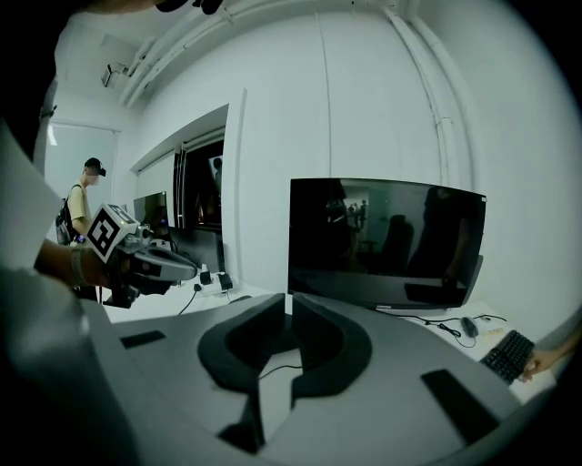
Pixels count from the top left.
> Depth reading at the spot at (362, 278) (centimetres)? Format: JSON
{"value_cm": 35.0}
> Estimate the distance that separates the spot at (362, 278) and the spot at (229, 167). Use centimetres. Format: JSON
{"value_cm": 76.8}
> Need the closer of the spot at (229, 167) and the spot at (347, 111) to the camera. Format: JSON
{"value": "spot at (347, 111)"}
> Camera-wise, the spot at (195, 206) or the spot at (285, 173), which is closer? Format: JSON
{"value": "spot at (285, 173)"}
> I need to know which is nearer the camera, the spot at (258, 273) or the spot at (198, 217). Format: JSON
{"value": "spot at (258, 273)"}
> How distant is the spot at (195, 206) from the spot at (258, 273) (centimetres)? Format: JSON
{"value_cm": 98.5}
